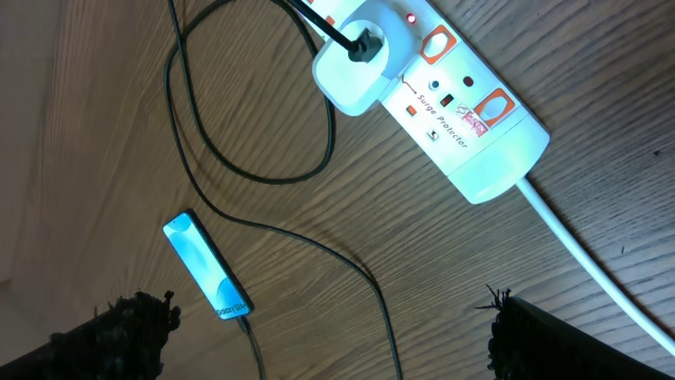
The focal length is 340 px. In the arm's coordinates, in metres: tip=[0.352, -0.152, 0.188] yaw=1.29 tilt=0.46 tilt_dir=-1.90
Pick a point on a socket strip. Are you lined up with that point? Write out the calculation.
Socket strip: pixel (463, 116)
Going straight down, the gripper lands at: (445, 151)
Gap right in the image ≈ 0.009 m
Gap up in the image ≈ 0.024 m
Image right, in the arm's axes = (cos(yaw), sin(yaw)) = (cos(1.29), sin(1.29)) = (0.277, 0.961)
Image up, in the arm's axes = (-sin(yaw), cos(yaw)) = (-0.961, 0.277)
Move = gap right * image right + gap up * image up = 0.009 * (0.277, 0.961) + 0.024 * (-0.961, 0.277) = (-0.021, 0.015) m
Goal = tip + move = (0.352, -0.152) + (-0.021, 0.015) = (0.331, -0.137) m
Distance to move = sqrt((-0.021)^2 + 0.015^2) = 0.026 m
Lined up (within 0.02 m)? 0.026 >= 0.02, so no
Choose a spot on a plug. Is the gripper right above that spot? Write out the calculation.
Plug: pixel (363, 44)
Going straight down, the gripper lands at: (445, 151)
Gap right in the image ≈ -0.050 m
Gap up in the image ≈ 0.068 m
Image right, in the arm's axes = (cos(yaw), sin(yaw)) = (cos(1.29), sin(1.29)) = (0.277, 0.961)
Image up, in the arm's axes = (-sin(yaw), cos(yaw)) = (-0.961, 0.277)
Move = gap right * image right + gap up * image up = -0.050 * (0.277, 0.961) + 0.068 * (-0.961, 0.277) = (-0.079, -0.029) m
Goal = tip + move = (0.352, -0.152) + (-0.079, -0.029) = (0.273, -0.181) m
Distance to move = sqrt((-0.079)^2 + (-0.029)^2) = 0.084 m
Lined up (within 0.02 m)? 0.084 >= 0.02, so no
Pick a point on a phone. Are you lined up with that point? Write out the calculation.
Phone: pixel (206, 265)
Going straight down, the gripper lands at: (445, 151)
Gap right in the image ≈ -0.286 m
Gap up in the image ≈ -0.202 m
Image right, in the arm's axes = (cos(yaw), sin(yaw)) = (cos(1.29), sin(1.29)) = (0.277, 0.961)
Image up, in the arm's axes = (-sin(yaw), cos(yaw)) = (-0.961, 0.277)
Move = gap right * image right + gap up * image up = -0.286 * (0.277, 0.961) + (-0.202) * (-0.961, 0.277) = (0.115, -0.331) m
Goal = tip + move = (0.352, -0.152) + (0.115, -0.331) = (0.467, -0.483) m
Distance to move = sqrt(0.115^2 + (-0.331)^2) = 0.350 m
Lined up (within 0.02 m)? 0.350 >= 0.02, so no
